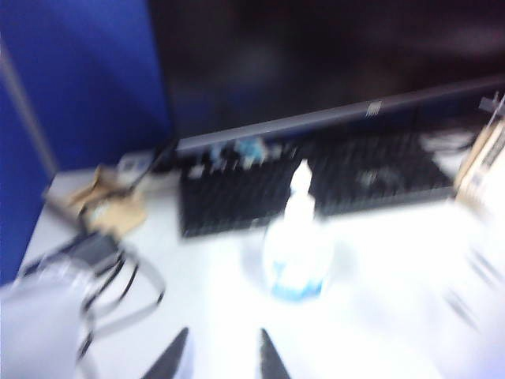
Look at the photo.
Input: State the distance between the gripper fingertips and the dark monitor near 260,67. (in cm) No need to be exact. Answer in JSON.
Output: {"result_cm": 41}
